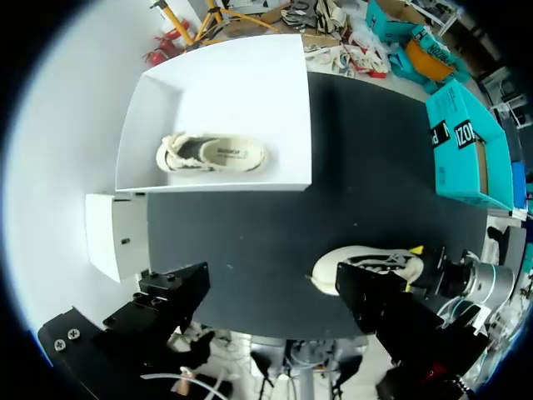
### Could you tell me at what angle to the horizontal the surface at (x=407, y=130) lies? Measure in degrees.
0

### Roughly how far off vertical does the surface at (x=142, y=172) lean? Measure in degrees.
1

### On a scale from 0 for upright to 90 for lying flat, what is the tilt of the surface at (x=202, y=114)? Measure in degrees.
90

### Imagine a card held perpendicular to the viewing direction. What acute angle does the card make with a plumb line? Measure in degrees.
82

